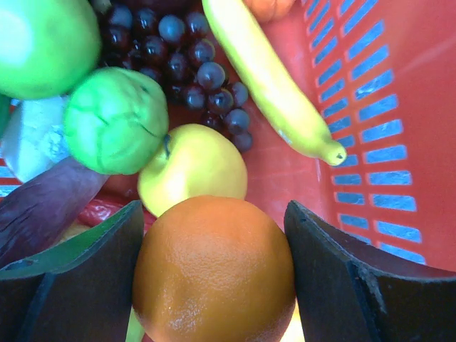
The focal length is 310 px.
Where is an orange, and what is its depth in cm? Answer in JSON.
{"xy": [213, 271], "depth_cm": 10.5}
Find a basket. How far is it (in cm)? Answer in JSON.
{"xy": [430, 142], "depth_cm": 15.4}
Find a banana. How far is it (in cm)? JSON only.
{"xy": [266, 78], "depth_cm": 23.7}
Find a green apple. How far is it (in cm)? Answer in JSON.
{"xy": [17, 43], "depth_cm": 15.6}
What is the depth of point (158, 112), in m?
0.187
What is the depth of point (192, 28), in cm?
22.9
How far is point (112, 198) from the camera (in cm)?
25.2
